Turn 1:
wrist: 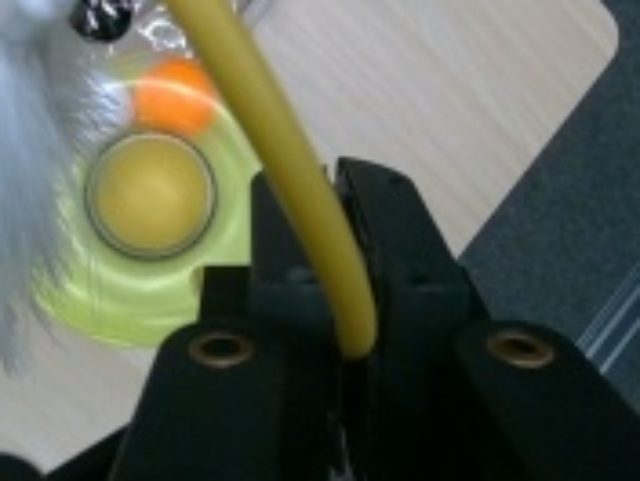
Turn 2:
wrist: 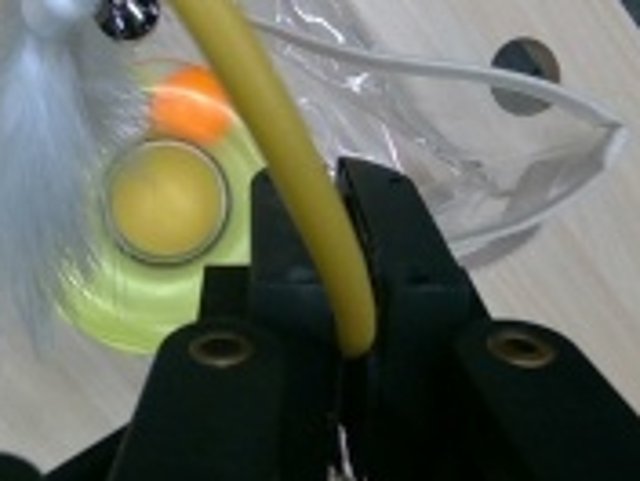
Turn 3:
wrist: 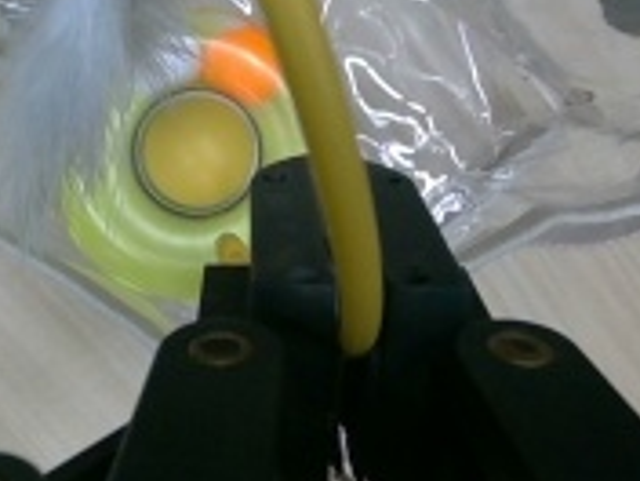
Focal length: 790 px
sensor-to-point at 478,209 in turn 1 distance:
0.572 m
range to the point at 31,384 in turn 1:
0.479 m
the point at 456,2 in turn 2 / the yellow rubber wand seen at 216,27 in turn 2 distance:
0.447 m
